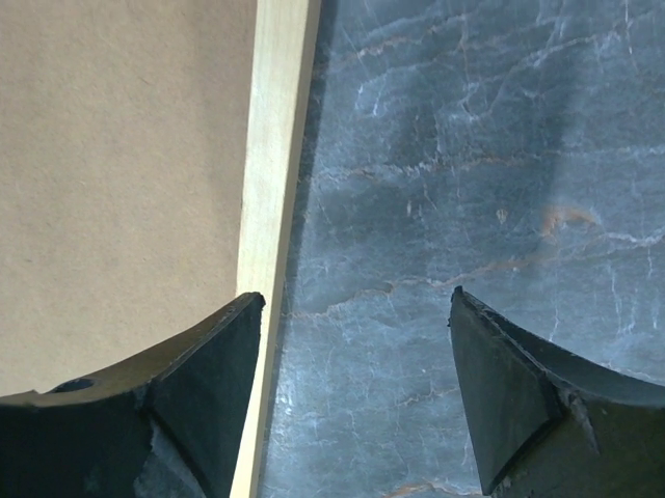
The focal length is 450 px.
So how far away from us is the point at (605, 193) in this picture? A rough figure will do.
Answer: 15 centimeters
The point at (354, 367) — depth? A rough figure will do.
Answer: 20 centimeters
how far away is the point at (636, 104) from the camera in this shot
A rough figure will do.
Answer: 13 centimeters
What's the distance to the point at (634, 351) from the camera position? A rough figure will do.
Answer: 17 centimeters
